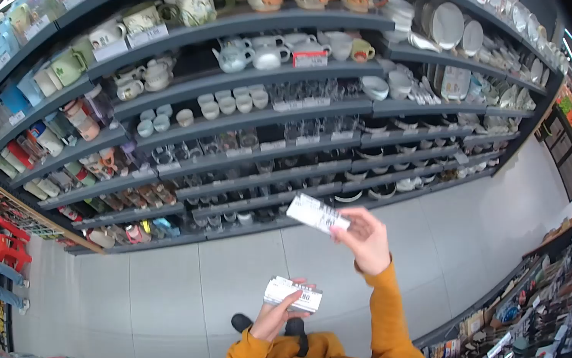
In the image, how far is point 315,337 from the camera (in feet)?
1.939

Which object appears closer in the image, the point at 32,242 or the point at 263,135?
the point at 263,135

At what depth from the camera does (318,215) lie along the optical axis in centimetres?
34.8

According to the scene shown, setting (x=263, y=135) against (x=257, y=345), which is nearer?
(x=257, y=345)

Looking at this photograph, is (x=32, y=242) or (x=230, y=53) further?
(x=32, y=242)

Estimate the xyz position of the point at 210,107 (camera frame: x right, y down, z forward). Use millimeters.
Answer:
(-252, -251, 751)

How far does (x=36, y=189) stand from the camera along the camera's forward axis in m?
0.704

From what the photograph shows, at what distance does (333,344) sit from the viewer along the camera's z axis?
1.741 ft

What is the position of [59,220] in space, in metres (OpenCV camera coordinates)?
(-1.431, 0.241, 0.954)

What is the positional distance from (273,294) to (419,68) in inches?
48.03

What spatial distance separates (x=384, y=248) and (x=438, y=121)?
3.812 ft

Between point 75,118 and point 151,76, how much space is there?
13.21 inches

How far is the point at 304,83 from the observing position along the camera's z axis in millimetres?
808

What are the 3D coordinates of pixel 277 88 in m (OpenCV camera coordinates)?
(-0.023, -0.322, 0.797)

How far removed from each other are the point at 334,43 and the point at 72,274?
2502mm

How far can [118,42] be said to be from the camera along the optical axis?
407 millimetres

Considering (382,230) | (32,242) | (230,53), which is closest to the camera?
(382,230)

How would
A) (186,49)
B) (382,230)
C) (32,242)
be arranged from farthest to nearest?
(32,242) → (186,49) → (382,230)

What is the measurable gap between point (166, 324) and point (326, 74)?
1.747 meters

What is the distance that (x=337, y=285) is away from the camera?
5.039 ft

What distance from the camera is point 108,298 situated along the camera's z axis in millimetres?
1274

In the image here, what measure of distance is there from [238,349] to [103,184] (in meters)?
0.989

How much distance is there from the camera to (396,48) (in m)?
0.630
